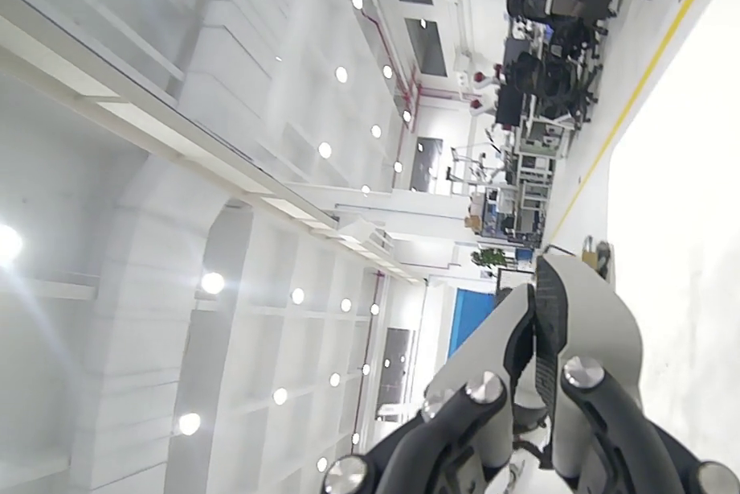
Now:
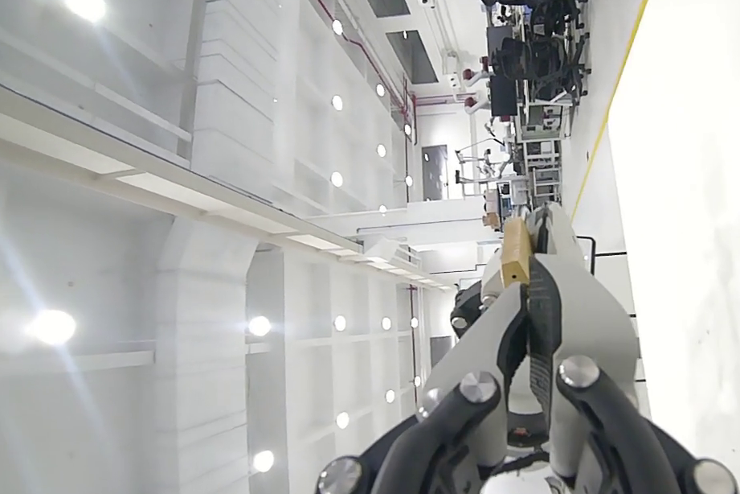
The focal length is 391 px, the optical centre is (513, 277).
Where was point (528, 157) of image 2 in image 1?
[521, 169]
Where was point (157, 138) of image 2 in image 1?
[148, 71]
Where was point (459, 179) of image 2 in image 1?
[449, 176]
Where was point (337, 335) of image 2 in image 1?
[292, 308]
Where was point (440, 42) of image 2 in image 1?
[457, 39]
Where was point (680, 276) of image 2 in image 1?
[651, 310]
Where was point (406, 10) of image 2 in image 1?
[429, 1]
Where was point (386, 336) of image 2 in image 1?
[343, 318]
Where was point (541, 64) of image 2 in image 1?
[551, 84]
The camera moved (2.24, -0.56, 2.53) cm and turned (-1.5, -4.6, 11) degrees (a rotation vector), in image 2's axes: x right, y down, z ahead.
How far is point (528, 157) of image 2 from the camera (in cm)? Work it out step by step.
In image 1: (521, 169)
Lens distortion: small
With the camera's turn undone = (521, 169) rotated by (1.5, 4.6, -11) degrees = (530, 155)
Disparity in x = 530 - 528 = 2 px, too small to triangulate
Depth by eye ≈ 529.9 cm
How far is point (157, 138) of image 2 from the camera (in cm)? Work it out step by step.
In image 1: (148, 71)
Lens distortion: too large to triangulate
Depth by eye ≈ 262.6 cm
